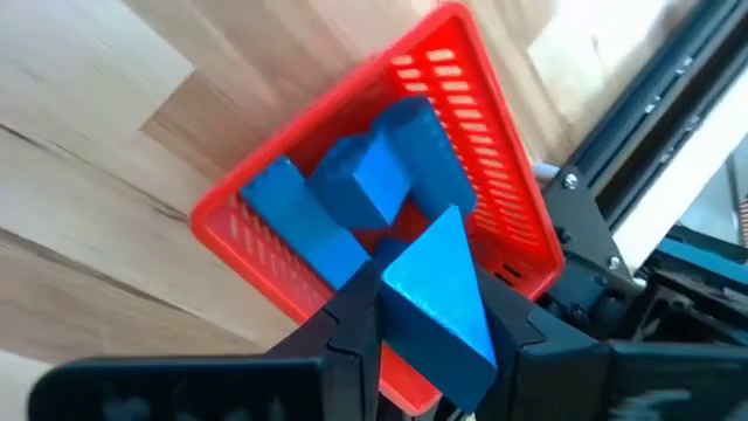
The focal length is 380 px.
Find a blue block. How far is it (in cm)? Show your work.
Pixel: (276, 193)
Opposite edges: (287, 242), (322, 208)
Span in the image = √((322 − 287)² + (242 − 208)²) = 49 px
True span ≈ 2.2 cm
Distance from the camera = focal length × true span / span in the image = 380 × 2.2 / 49 = 17.1 cm
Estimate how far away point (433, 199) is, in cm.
18.4
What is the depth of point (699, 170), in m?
0.361
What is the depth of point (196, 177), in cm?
15.9
